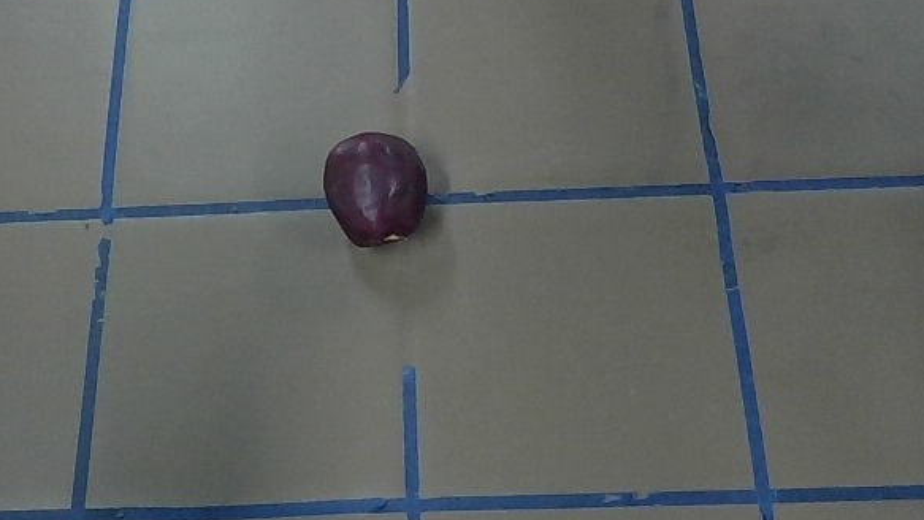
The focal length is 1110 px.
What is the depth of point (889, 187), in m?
0.866
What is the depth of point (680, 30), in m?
0.940
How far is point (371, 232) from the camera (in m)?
0.820
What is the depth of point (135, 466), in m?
0.805
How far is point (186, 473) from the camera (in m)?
0.802
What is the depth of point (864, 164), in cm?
87.3
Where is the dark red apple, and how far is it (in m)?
(374, 184), 0.816 m
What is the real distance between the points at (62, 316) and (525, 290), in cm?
35.9
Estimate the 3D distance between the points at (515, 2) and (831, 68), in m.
0.266
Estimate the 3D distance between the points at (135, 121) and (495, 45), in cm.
31.2
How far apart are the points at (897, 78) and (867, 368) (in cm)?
25.3
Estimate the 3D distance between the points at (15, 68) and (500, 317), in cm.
47.0
